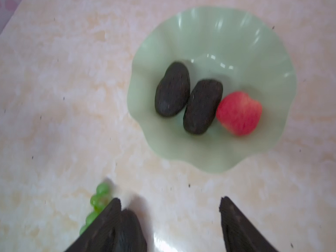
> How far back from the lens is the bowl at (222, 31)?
About 23 cm from the camera.
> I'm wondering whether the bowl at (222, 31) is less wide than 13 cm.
no
